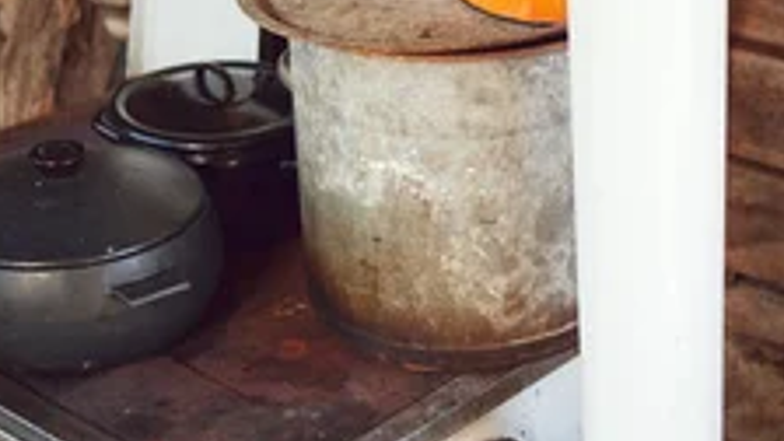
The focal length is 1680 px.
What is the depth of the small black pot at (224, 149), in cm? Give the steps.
Edge pixels: (96, 126), (293, 126)
Physical size: about 29.1 cm
Size in the image = 293 - 96 = 197 px
Depth = focal length * physical size / size in the image = 1680 * 29.1 / 197 = 248.2 cm
